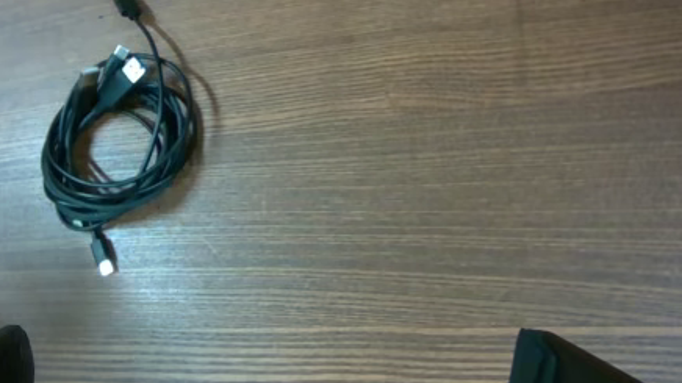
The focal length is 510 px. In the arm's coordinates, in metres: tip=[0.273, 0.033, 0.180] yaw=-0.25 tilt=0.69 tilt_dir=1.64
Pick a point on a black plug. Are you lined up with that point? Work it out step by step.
Black plug: pixel (125, 2)
Spot straight below the gripper: (368, 308)
Offset right in the picture ~ -0.161 m
Offset up in the picture ~ 0.203 m
Picture right, in the arm's axes = (cos(yaw), sin(yaw)) = (cos(-0.25), sin(-0.25)) = (0.969, -0.247)
Picture up, in the arm's axes = (-sin(yaw), cos(yaw)) = (0.247, 0.969)
Move = offset right * picture right + offset up * picture up = -0.161 * (0.969, -0.247) + 0.203 * (0.247, 0.969) = (-0.106, 0.236) m
Goal = tip + move = (0.273, 0.033) + (-0.106, 0.236) = (0.167, 0.269) m
Distance to move = sqrt((-0.106)**2 + 0.236**2) = 0.259 m
Lined up (within 0.02 m)? 0.259 >= 0.02, so no
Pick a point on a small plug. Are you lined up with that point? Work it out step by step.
Small plug: pixel (102, 249)
Spot straight below the gripper: (368, 308)
Offset right in the picture ~ -0.168 m
Offset up in the picture ~ 0.033 m
Picture right, in the arm's axes = (cos(yaw), sin(yaw)) = (cos(-0.25), sin(-0.25)) = (0.969, -0.247)
Picture up, in the arm's axes = (-sin(yaw), cos(yaw)) = (0.247, 0.969)
Move = offset right * picture right + offset up * picture up = -0.168 * (0.969, -0.247) + 0.033 * (0.247, 0.969) = (-0.155, 0.073) m
Goal = tip + move = (0.273, 0.033) + (-0.155, 0.073) = (0.118, 0.106) m
Distance to move = sqrt((-0.155)**2 + 0.073**2) = 0.171 m
Lined up (within 0.02 m)? 0.171 >= 0.02, so no
